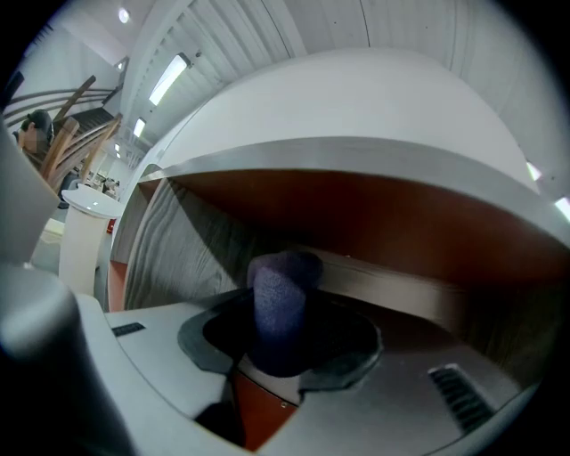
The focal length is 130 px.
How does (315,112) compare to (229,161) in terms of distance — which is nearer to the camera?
(229,161)

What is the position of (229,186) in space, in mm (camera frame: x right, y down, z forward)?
(-25, -18, 58)

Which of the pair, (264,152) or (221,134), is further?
(221,134)

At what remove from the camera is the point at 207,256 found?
124 mm

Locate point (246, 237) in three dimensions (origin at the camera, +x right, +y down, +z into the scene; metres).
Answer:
(-0.049, 0.016, 0.173)

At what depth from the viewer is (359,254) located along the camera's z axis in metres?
0.108

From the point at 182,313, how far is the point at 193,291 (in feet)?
0.277

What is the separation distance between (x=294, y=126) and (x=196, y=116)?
1.240 m

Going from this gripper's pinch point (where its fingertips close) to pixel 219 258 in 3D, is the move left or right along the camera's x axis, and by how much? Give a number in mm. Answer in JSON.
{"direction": "left", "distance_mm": 64}

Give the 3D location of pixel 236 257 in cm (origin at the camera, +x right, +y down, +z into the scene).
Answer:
(-6.0, 4.2, 16.3)

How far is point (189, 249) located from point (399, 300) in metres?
0.213

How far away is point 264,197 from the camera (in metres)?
0.058

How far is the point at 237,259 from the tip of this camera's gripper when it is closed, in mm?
79

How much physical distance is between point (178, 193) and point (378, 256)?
6.35 inches

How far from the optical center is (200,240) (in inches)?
4.52

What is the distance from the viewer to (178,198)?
8.9cm

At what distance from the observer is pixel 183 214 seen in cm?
9.6

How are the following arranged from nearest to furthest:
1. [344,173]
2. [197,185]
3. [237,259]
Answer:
1. [344,173]
2. [197,185]
3. [237,259]

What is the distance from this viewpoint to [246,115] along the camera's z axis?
1.292 ft

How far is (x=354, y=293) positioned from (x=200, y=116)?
1308mm

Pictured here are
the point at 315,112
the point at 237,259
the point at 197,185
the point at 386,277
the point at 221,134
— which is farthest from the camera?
the point at 221,134

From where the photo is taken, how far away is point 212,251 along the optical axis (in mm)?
129

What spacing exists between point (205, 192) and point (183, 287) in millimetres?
93

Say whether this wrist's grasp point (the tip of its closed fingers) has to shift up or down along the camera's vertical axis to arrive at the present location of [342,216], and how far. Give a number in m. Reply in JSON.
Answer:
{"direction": "up", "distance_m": 0.056}

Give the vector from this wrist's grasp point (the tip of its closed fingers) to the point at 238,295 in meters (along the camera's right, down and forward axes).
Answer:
(-0.023, -0.007, -0.027)

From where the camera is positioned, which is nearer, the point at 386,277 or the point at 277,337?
the point at 277,337

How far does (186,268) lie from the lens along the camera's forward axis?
0.344ft
